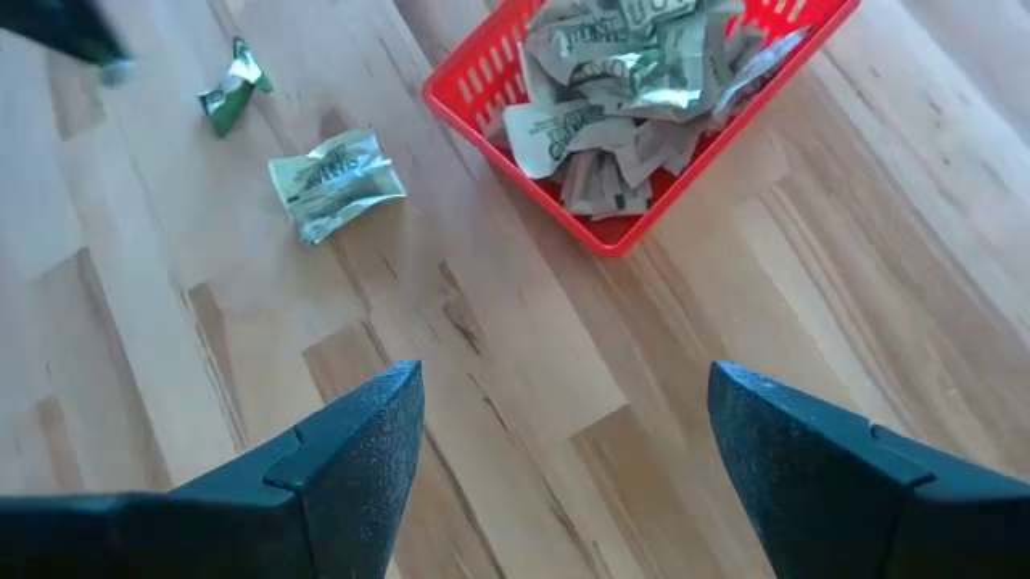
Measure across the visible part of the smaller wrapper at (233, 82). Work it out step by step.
True size ≈ 4.1 cm
Endpoints: (203, 112), (254, 62)
Size in the image = √((254 - 203)² + (112 - 62)²) = 71 px
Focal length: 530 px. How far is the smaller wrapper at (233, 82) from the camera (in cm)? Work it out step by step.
Distance from the camera = focal length · true size / size in the image = 530 · 4.1 / 71 = 30.6 cm
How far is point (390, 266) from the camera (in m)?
0.274
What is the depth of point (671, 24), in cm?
22.4
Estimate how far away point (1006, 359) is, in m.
0.231
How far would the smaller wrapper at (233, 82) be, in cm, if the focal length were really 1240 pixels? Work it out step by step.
Distance from the camera = focal length · true size / size in the image = 1240 · 4.1 / 71 = 71.6 cm
